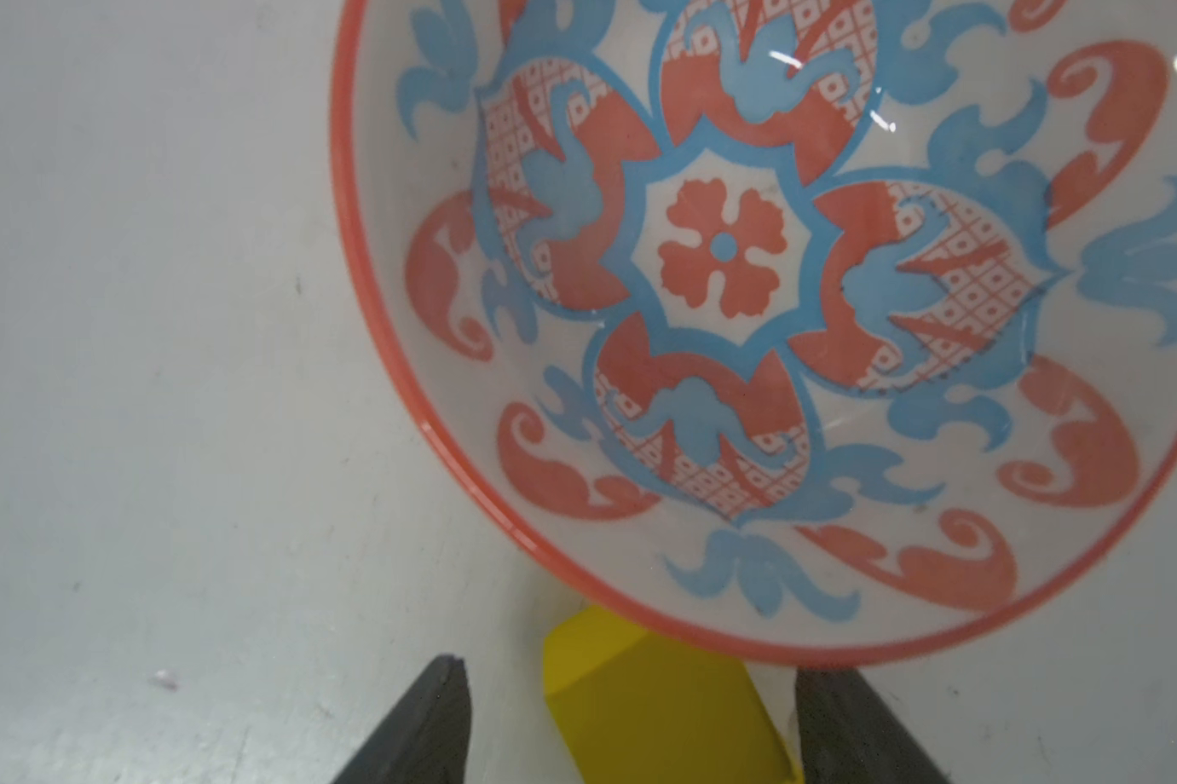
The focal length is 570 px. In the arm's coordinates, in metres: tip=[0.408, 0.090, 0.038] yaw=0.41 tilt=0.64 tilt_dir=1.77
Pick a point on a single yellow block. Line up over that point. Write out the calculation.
Single yellow block: pixel (666, 723)
Going straight down, the gripper lands at: (621, 681)
Gap right in the picture ≈ 0.008 m
Gap up in the picture ≈ -0.006 m
Picture right, in the arm's axes = (cos(yaw), sin(yaw)) = (cos(0.41), sin(0.41)) = (0.917, 0.399)
Picture up, in the arm's axes = (-sin(yaw), cos(yaw)) = (-0.399, 0.917)
Move = gap right * picture right + gap up * picture up = 0.008 * (0.917, 0.399) + (-0.006) * (-0.399, 0.917) = (0.010, -0.002) m
Goal = tip + move = (0.408, 0.090) + (0.010, -0.002) = (0.418, 0.088) m
Distance to move = sqrt(0.010^2 + (-0.002)^2) = 0.010 m
Already lined up (within 0.02 m)? 0.010 < 0.02, so yes
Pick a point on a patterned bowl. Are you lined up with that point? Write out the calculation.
Patterned bowl: pixel (781, 84)
Going straight down, the gripper lands at: (621, 681)
Gap right in the picture ≈ 0.035 m
Gap up in the picture ≈ 0.106 m
Picture right, in the arm's axes = (cos(yaw), sin(yaw)) = (cos(0.41), sin(0.41)) = (0.917, 0.399)
Picture up, in the arm's axes = (-sin(yaw), cos(yaw)) = (-0.399, 0.917)
Move = gap right * picture right + gap up * picture up = 0.035 * (0.917, 0.399) + 0.106 * (-0.399, 0.917) = (-0.010, 0.111) m
Goal = tip + move = (0.408, 0.090) + (-0.010, 0.111) = (0.398, 0.201) m
Distance to move = sqrt((-0.010)^2 + 0.111^2) = 0.111 m
Lined up (within 0.02 m)? 0.111 >= 0.02, so no
